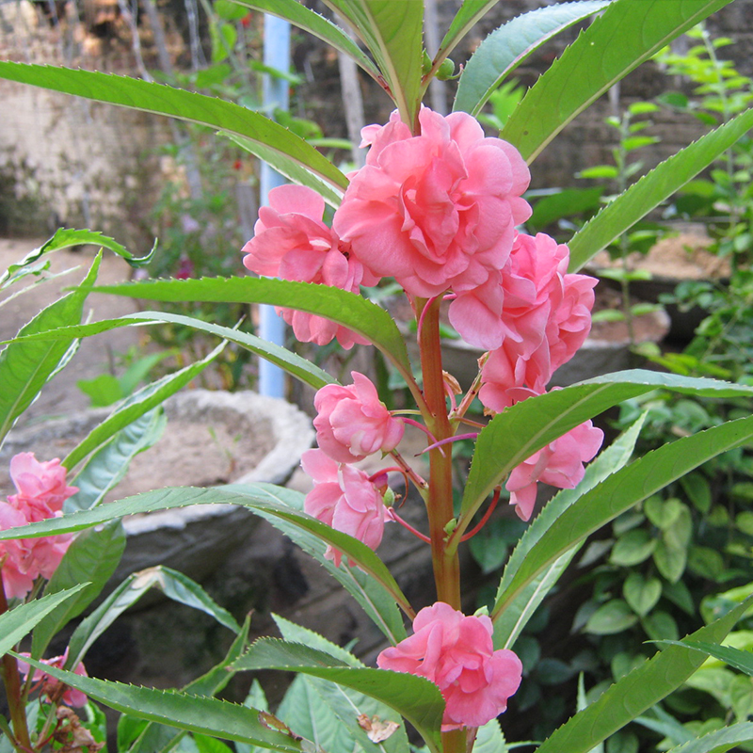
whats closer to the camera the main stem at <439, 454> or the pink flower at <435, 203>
Should be the pink flower.
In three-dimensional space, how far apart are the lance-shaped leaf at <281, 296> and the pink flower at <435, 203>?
Estimated: 4.3 cm.
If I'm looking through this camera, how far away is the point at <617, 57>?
Looks like 26.9 cm.
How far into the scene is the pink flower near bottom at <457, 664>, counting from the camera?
27.4 cm or so.
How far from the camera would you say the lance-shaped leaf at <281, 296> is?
Close to 24.3 cm.
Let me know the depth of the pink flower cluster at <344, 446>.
27.5 cm.
